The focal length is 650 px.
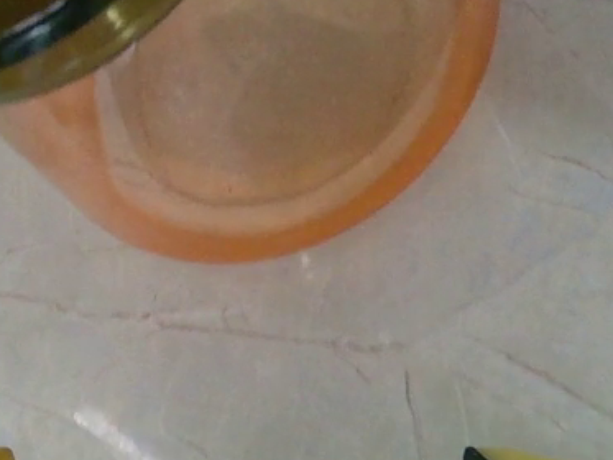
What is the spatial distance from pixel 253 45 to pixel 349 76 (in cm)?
2.5

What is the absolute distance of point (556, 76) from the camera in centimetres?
13.2

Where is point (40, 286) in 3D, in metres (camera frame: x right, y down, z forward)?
(-0.066, 0.014, 0.153)

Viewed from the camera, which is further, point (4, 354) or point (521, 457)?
point (4, 354)

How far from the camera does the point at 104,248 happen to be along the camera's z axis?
150 mm

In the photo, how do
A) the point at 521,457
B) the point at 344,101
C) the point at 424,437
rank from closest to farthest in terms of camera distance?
1. the point at 521,457
2. the point at 424,437
3. the point at 344,101

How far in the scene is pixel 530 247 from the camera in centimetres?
12.6

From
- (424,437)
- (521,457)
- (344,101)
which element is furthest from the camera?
(344,101)

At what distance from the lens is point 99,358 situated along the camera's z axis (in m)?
0.14

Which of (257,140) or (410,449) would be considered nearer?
(410,449)

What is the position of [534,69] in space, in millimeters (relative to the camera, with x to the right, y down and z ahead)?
(45, -32, 133)

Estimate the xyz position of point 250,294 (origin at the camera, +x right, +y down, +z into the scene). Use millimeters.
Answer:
(-12, 14, 138)

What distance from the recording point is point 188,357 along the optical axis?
0.14 m

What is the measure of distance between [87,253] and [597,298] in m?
0.11

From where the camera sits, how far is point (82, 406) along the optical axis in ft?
0.47

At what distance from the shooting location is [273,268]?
5.42 inches

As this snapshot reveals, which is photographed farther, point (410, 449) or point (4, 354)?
point (4, 354)

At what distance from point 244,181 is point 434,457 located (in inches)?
2.70

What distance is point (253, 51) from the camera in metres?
0.15

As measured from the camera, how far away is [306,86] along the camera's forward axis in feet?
0.48

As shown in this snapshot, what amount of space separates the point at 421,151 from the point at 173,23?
71 mm

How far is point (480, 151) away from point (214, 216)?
5.7 cm
